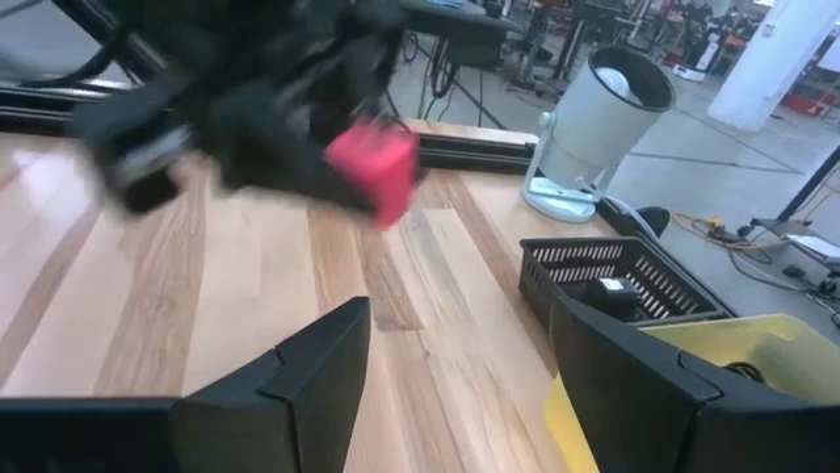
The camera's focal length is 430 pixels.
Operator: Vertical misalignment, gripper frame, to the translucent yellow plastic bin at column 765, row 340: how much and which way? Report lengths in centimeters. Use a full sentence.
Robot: The gripper's vertical error to the translucent yellow plastic bin, expressed in its own frame, is 16.0cm down.
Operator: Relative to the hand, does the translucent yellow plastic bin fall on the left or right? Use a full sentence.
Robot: To center on the translucent yellow plastic bin, the arm must translate right.
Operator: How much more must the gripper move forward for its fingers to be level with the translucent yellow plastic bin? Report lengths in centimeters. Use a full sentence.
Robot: Along the tool axis, the translucent yellow plastic bin sits beyond the tool tip by 22.3cm.
